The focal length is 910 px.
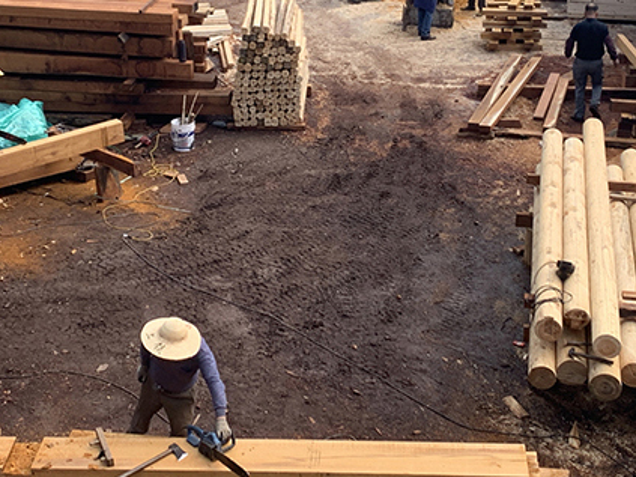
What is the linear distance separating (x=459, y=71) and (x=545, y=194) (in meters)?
9.18

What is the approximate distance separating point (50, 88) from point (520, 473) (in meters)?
12.0

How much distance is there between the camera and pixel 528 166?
14.9 m

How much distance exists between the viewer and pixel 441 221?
42.6ft

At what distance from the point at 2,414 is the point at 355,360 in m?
3.67

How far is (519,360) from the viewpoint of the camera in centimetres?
993

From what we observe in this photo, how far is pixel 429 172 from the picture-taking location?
47.9ft

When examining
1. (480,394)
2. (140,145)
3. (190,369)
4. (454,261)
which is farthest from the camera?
(140,145)

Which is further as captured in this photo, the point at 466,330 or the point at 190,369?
the point at 466,330

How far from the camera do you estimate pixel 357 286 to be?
11268 mm

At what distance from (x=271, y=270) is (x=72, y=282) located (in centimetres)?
246

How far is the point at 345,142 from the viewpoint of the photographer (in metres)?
15.7

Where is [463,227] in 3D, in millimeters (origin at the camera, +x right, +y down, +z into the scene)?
(2064, -149, 12837)

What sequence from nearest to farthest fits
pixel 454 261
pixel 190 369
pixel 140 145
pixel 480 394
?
pixel 190 369 < pixel 480 394 < pixel 454 261 < pixel 140 145

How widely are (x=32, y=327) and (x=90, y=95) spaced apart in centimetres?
668

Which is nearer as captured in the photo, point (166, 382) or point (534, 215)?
point (166, 382)

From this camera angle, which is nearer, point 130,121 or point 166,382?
point 166,382

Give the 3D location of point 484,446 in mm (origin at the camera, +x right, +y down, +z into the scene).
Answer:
(1206, 1500, 6556)

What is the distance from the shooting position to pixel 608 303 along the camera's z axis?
8.61 metres

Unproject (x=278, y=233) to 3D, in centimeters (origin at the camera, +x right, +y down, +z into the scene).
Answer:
(-54, -6, 1248)

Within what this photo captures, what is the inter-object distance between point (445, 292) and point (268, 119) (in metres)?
6.02

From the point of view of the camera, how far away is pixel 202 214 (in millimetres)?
13032

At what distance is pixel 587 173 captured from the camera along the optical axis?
11.2 metres
